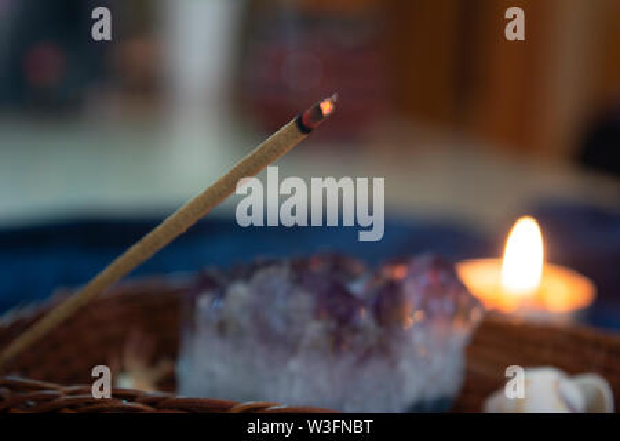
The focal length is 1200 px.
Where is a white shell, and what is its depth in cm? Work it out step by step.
Position in the image: (554, 394)
Opposite edges: (487, 398), (611, 392)
Apparent size = √((611 - 487)² + (398 - 392)²) = 124 px
Physical size ≈ 2.8 cm
Distance from the camera = focal length · physical size / apparent size = 1200 · 2.8 / 124 = 27.1 cm
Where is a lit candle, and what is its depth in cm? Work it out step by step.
Position in the image: (528, 280)
Opposite edges: (459, 262), (593, 299)
Apparent size = √((593 - 459)² + (299 - 262)²) = 139 px
Physical size ≈ 4.1 cm
Distance from the camera = focal length · physical size / apparent size = 1200 · 4.1 / 139 = 35.4 cm
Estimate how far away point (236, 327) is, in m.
0.276
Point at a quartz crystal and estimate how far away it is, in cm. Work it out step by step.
Position in the image: (329, 332)
Opposite edges: (183, 335), (470, 332)
Apparent size = √((470 - 183)² + (335 - 332)²) = 287 px
Physical size ≈ 6.6 cm
Distance from the camera = focal length · physical size / apparent size = 1200 · 6.6 / 287 = 27.6 cm
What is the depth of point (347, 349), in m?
0.270
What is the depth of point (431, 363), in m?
0.280
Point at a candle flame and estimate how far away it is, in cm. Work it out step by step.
Position in the image: (522, 258)
Opposite edges: (518, 295), (528, 217)
Apparent size = √((528 - 518)² + (295 - 217)²) = 79 px
Physical size ≈ 2.3 cm
Distance from the camera = focal length · physical size / apparent size = 1200 · 2.3 / 79 = 34.9 cm
